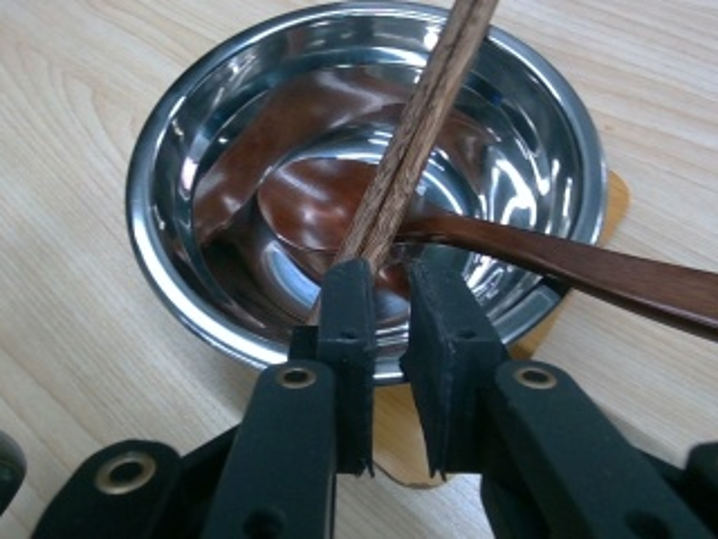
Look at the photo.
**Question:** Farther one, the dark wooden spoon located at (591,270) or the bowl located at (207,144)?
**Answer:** The bowl

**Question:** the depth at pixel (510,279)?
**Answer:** 5.0 inches

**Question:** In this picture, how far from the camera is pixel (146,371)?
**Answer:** 6.5 inches

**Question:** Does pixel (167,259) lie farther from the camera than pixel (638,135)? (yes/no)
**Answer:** No

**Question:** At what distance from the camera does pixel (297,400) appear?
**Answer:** 2.6 inches

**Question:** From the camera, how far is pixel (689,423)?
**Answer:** 5.9 inches

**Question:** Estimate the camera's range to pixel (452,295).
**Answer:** 3.5 inches

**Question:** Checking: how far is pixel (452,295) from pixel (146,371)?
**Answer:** 4.8 inches

